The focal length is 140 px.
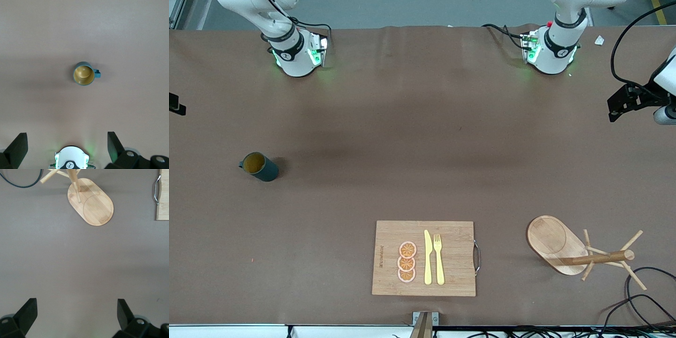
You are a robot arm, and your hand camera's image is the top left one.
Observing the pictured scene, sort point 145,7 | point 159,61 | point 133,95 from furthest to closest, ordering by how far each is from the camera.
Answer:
point 133,95, point 159,61, point 145,7

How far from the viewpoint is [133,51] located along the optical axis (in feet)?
1.911

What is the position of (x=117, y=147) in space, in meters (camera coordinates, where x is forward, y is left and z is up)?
(0.118, -0.028, -0.054)

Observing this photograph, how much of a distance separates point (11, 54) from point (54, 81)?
0.221m

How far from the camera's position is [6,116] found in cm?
67.5

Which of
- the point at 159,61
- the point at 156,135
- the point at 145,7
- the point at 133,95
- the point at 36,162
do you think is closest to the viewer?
the point at 145,7

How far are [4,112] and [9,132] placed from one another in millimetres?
123

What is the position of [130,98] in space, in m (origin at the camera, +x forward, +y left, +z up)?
(0.650, -0.216, -0.065)

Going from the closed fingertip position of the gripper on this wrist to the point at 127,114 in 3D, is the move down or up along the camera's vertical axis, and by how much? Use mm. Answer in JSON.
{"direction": "down", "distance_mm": 83}

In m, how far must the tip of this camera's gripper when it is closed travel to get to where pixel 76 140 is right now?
0.611

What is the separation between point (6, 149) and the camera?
0.113 meters

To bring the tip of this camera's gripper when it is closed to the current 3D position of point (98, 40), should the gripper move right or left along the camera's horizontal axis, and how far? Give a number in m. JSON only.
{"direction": "right", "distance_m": 0.078}

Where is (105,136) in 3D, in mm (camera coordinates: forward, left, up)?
(718, -107, -272)

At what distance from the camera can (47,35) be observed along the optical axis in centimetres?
55.5

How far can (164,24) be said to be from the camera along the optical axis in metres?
0.551

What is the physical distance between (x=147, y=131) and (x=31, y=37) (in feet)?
2.333

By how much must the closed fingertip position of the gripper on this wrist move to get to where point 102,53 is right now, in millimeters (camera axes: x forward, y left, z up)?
(420, -96, 191)

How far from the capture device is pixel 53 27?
546mm

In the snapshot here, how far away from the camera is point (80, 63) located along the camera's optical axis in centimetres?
57.5

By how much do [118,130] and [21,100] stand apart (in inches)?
20.03

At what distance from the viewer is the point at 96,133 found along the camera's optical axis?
712 millimetres

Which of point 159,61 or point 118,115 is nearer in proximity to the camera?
point 159,61

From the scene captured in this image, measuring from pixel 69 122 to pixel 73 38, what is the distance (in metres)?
0.404

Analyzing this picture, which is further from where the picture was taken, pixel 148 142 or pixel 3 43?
pixel 148 142

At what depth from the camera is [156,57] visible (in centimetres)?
59.1

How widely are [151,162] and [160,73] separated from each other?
0.597 m
